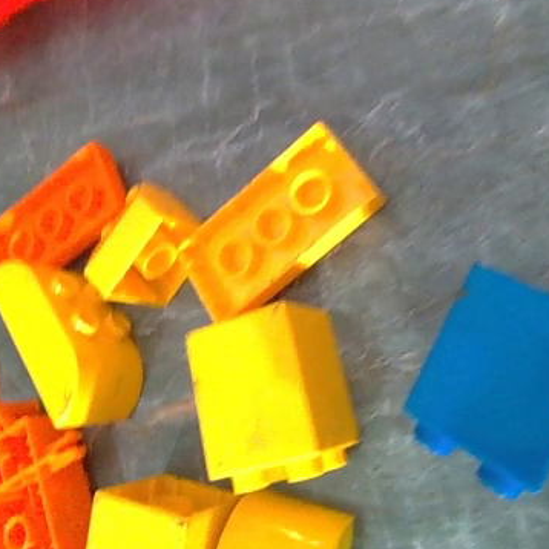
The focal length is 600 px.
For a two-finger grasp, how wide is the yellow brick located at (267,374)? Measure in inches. 1.7 inches
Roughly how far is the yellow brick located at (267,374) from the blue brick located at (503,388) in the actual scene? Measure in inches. 2.3 inches
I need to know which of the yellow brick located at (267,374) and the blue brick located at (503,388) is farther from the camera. the yellow brick
